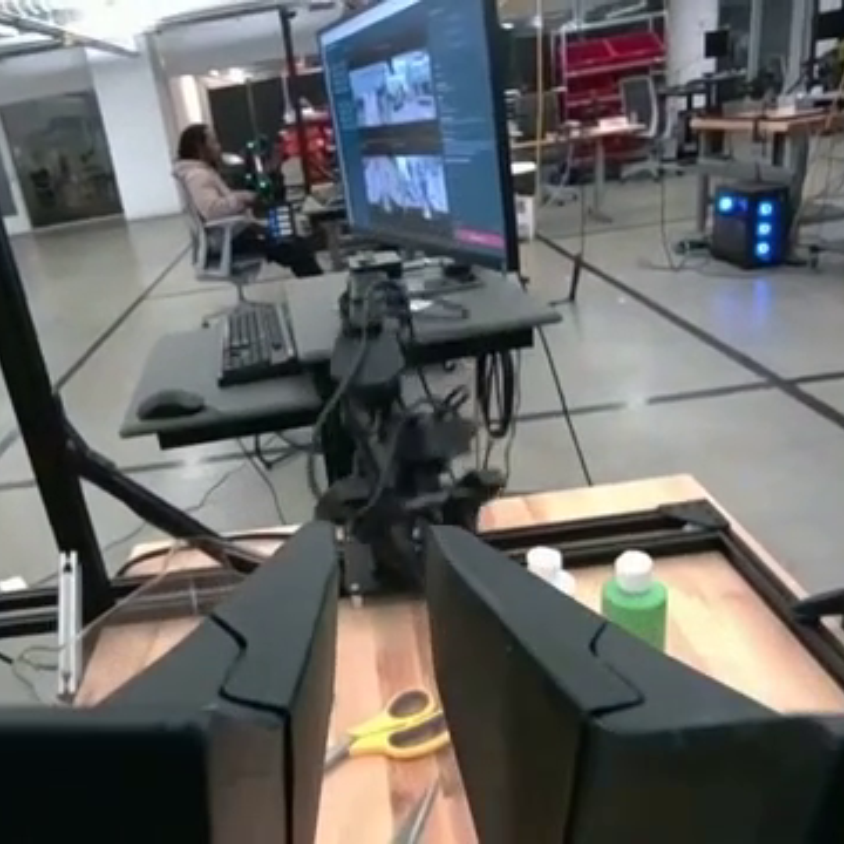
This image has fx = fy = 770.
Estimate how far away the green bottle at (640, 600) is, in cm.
58.7
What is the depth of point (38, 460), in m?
0.826
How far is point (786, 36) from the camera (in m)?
5.355
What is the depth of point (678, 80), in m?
5.991
